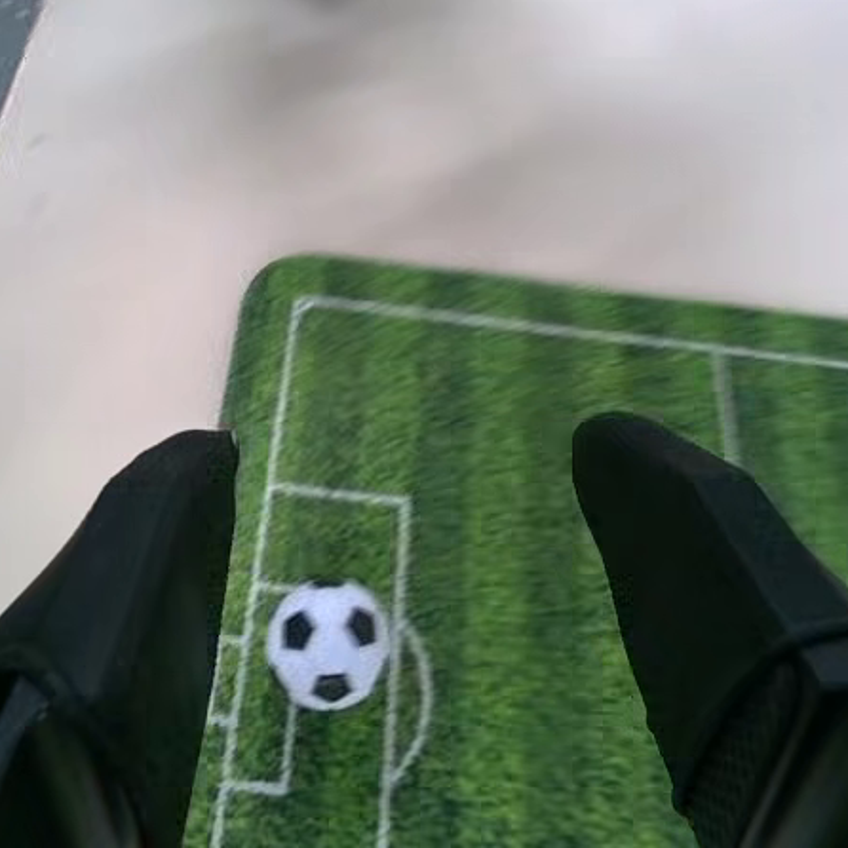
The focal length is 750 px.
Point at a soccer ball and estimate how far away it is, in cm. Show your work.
Pixel: (327, 634)
Edge pixels: (327, 584), (327, 710)
Size in the image = 710 - 584 = 126 px
Actual size: about 2.5 cm
Distance from the camera = focal length * actual size / size in the image = 750 * 2.5 / 126 = 14.9 cm
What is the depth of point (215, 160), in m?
0.22
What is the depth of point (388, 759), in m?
0.15
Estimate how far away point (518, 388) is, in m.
0.19
